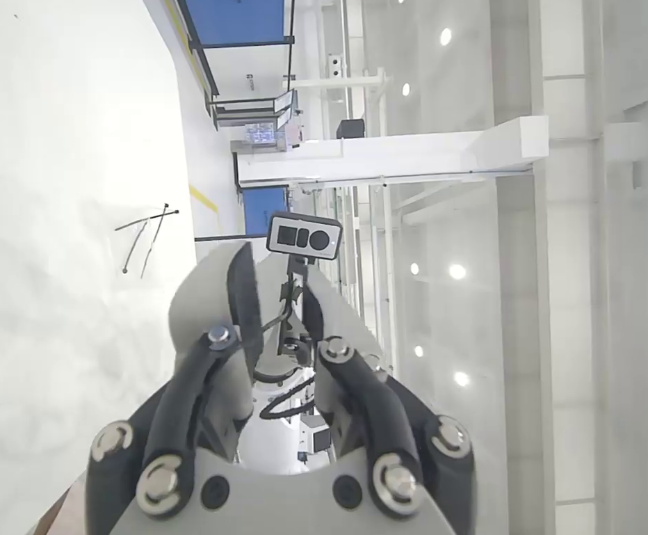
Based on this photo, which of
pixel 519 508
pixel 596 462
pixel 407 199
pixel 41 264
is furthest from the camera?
pixel 407 199

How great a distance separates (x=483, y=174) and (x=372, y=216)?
169.1 centimetres

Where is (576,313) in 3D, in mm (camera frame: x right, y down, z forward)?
(1778, 323, 2520)

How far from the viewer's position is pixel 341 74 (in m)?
4.017

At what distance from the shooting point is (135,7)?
403mm

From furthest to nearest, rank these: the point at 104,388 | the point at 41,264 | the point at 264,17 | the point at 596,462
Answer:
the point at 596,462, the point at 264,17, the point at 104,388, the point at 41,264

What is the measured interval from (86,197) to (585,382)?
3.251 m

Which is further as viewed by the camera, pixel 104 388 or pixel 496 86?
pixel 496 86

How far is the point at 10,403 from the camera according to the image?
0.600 ft

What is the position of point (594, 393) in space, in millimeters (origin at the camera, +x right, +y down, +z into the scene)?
(1970, 920, 2581)

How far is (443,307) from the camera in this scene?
3729mm

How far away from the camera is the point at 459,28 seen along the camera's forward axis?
3090 mm

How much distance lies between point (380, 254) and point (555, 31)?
9.130ft

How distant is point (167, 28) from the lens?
1943mm

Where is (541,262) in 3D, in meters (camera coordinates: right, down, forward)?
(1.553, -0.038, 2.543)

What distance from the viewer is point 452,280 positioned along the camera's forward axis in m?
3.575

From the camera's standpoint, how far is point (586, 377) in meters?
2.565

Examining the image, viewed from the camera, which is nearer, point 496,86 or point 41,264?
point 41,264

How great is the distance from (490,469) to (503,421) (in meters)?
0.570

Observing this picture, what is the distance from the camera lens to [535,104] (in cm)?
245.4

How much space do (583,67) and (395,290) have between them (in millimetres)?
2832

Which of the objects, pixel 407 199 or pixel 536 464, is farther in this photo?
pixel 407 199

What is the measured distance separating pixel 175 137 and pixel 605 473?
357.2cm
